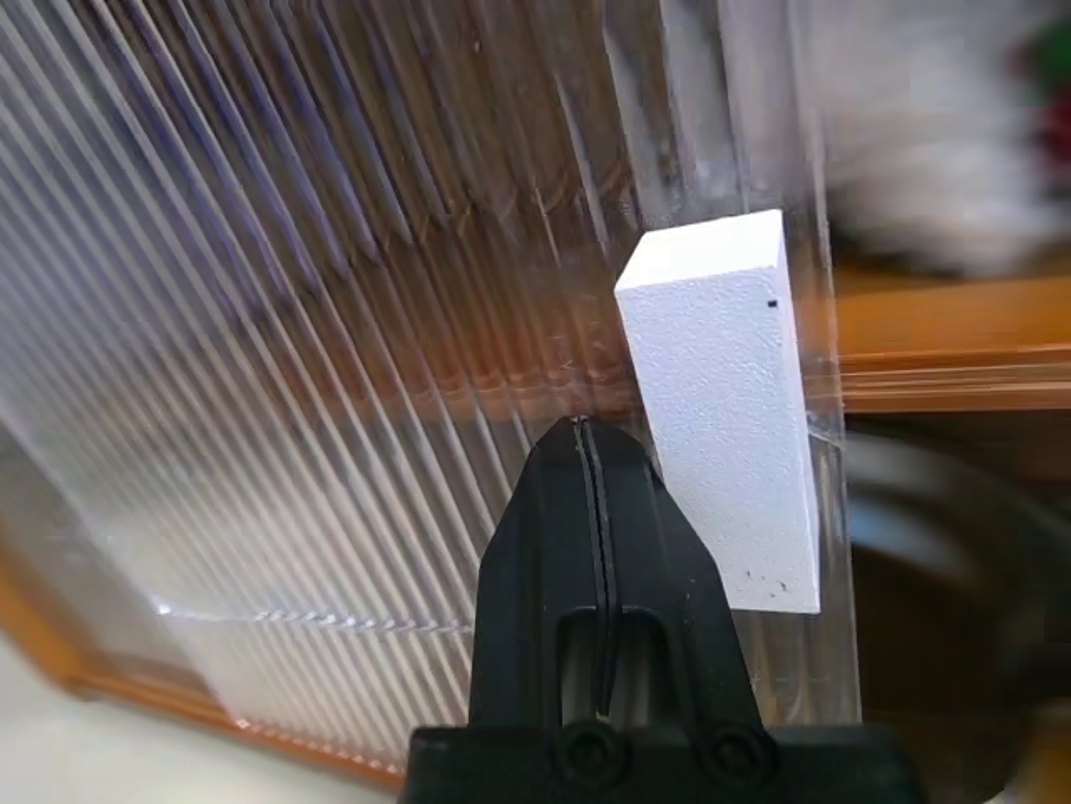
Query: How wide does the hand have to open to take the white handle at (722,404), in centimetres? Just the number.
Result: 1.9
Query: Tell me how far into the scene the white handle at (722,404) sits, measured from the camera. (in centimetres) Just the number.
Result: 8.1
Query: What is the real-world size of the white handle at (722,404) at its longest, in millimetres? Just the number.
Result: 55
